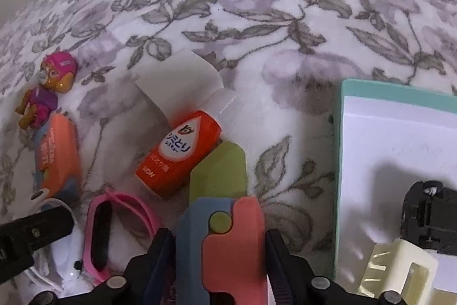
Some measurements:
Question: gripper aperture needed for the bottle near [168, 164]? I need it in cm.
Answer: About 2 centimetres

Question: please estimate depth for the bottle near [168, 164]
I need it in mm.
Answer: About 130 millimetres

